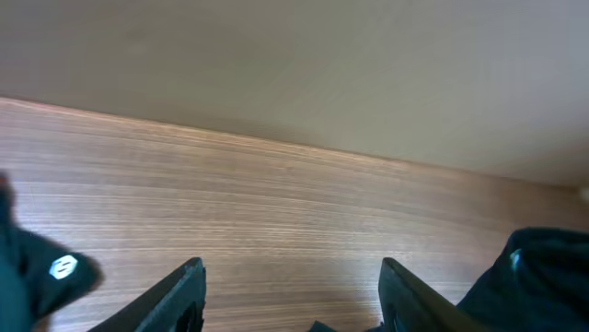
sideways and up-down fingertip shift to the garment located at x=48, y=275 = Left 0.218 meters, down 0.129 meters.
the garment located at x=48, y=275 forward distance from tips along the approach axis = 0.121 meters.
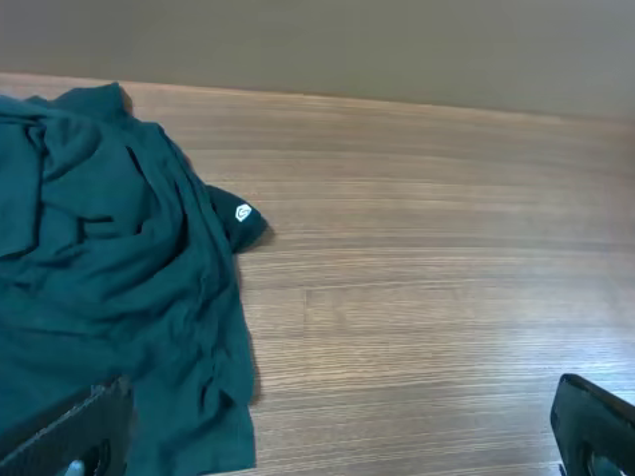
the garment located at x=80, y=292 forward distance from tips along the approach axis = 0.218 meters.
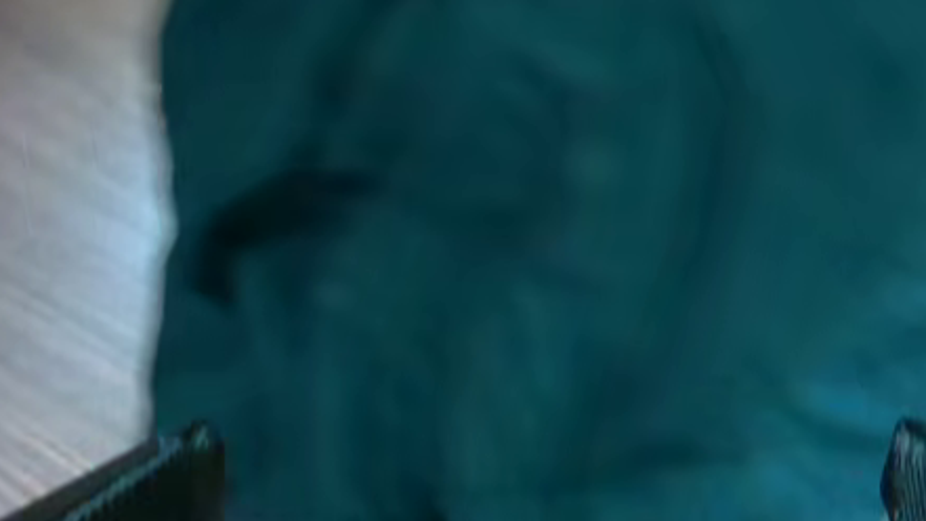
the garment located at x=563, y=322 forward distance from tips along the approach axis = 0.159 meters.
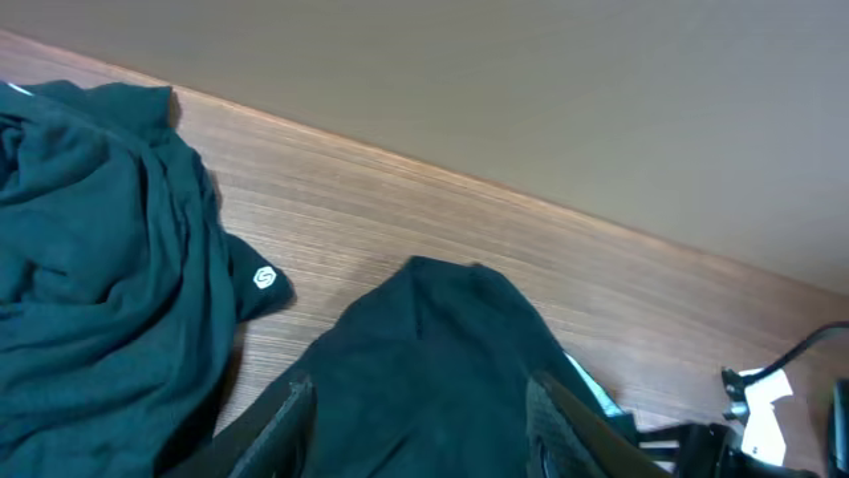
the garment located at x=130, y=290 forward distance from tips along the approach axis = 0.177 meters.
